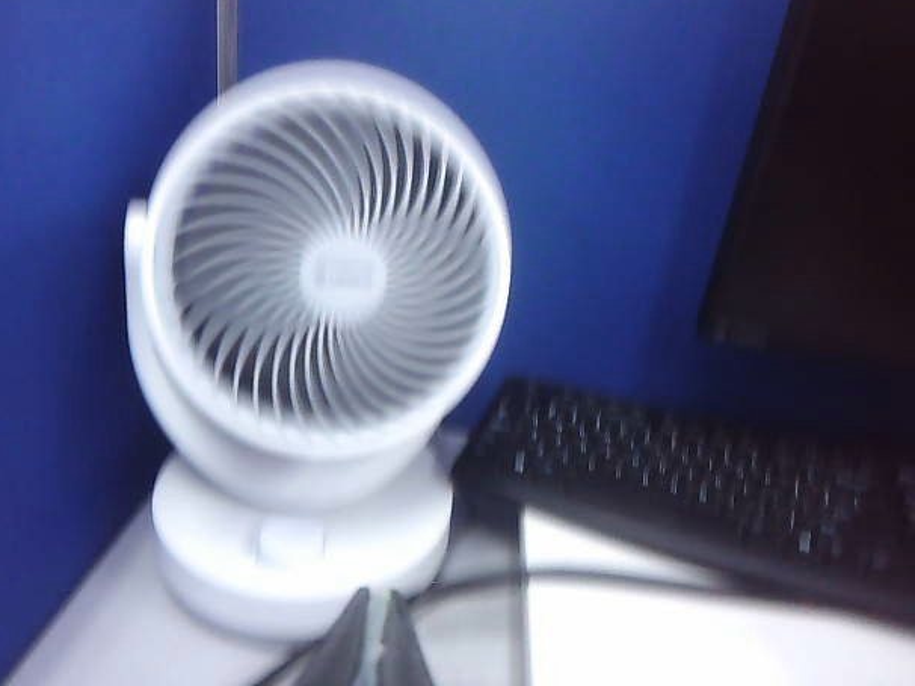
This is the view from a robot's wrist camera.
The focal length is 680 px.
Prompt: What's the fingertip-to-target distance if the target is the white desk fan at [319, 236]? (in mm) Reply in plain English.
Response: The distance from the fingertips to the white desk fan at [319, 236] is 273 millimetres.

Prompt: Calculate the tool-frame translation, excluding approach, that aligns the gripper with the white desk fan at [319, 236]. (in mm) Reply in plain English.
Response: The in-plane displacement from the gripper axis to the white desk fan at [319, 236] amounts to 57 millimetres left and 50 millimetres down.

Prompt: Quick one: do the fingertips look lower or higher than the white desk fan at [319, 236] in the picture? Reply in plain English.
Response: In the picture, the fingertips appear lower than the white desk fan at [319, 236].

